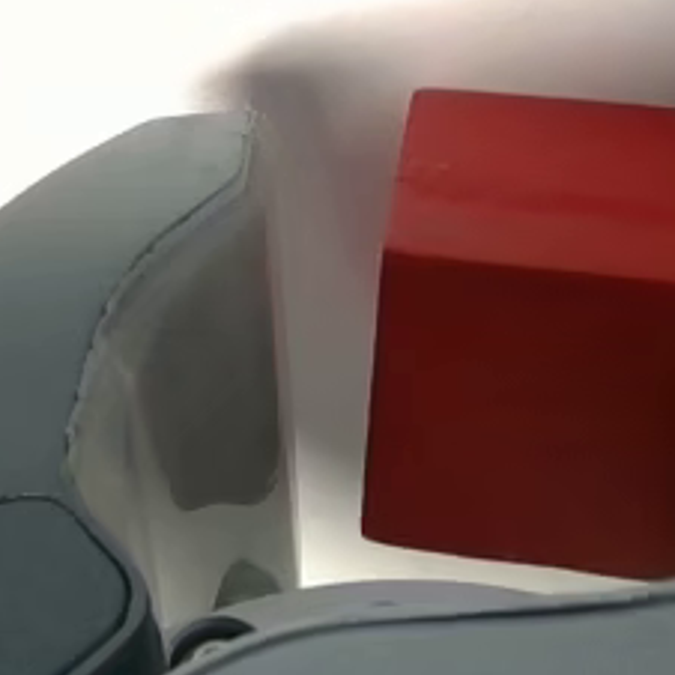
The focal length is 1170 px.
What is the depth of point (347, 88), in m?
0.149
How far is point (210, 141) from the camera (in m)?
0.114
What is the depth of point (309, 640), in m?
0.061
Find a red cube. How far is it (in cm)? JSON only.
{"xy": [586, 276], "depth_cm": 11.0}
